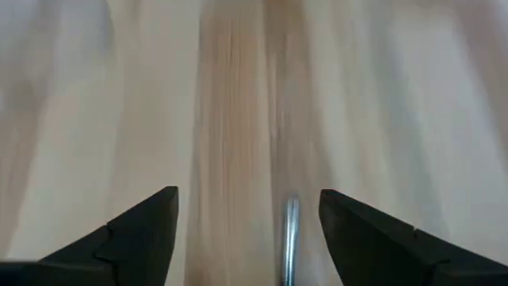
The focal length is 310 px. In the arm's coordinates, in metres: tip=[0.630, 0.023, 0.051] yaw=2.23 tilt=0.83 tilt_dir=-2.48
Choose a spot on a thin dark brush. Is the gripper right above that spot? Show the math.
Thin dark brush: at (288, 250)
Spot straight below the gripper: (243, 233)
Error right in the picture ≈ 0.022 m
Error up in the picture ≈ -0.009 m
Picture right, in the arm's axes = (cos(yaw), sin(yaw)) = (cos(2.23), sin(2.23)) = (-0.612, 0.790)
Picture up, in the arm's axes = (-sin(yaw), cos(yaw)) = (-0.790, -0.612)
Move = error right * picture right + error up * picture up = 0.022 * (-0.612, 0.790) + (-0.009) * (-0.790, -0.612) = (-0.006, 0.023) m
Target = tip + move = (0.630, 0.023) + (-0.006, 0.023) = (0.624, 0.046) m
Length of the move = sqrt((-0.006)^2 + 0.023^2) = 0.024 m
Lined up (within 0.02 m)? 0.024 >= 0.02, so no
